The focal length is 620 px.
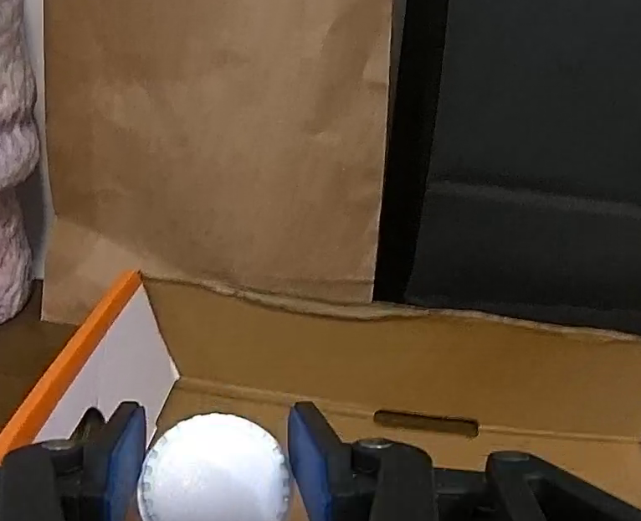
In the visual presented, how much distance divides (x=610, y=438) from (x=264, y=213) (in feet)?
0.80

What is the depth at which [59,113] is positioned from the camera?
34.8 centimetres

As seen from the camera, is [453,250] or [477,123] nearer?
[477,123]

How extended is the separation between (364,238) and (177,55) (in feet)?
0.48

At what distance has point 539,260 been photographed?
0.33 metres

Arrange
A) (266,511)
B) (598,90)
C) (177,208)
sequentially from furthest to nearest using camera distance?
(177,208) > (598,90) > (266,511)

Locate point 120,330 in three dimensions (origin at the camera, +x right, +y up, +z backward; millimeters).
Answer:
(-92, -32, -276)

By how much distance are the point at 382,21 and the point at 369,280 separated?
148mm

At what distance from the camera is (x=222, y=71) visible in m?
0.33

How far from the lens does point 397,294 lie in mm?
352

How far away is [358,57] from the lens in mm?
330

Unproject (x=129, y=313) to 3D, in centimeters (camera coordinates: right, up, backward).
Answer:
(-9.0, -2.5, -28.7)

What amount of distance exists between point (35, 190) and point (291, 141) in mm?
178

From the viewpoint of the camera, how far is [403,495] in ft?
0.29

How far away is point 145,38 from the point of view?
325 millimetres

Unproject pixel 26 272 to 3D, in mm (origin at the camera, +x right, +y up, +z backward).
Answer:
(-194, -8, -382)

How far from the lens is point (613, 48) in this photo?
0.934 feet

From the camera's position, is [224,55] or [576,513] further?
[224,55]

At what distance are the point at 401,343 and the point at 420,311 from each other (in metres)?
0.02

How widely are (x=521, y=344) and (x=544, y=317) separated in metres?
0.04

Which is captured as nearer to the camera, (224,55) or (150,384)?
(150,384)

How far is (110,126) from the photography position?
34.3 centimetres

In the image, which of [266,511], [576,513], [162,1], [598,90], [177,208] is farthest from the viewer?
[177,208]
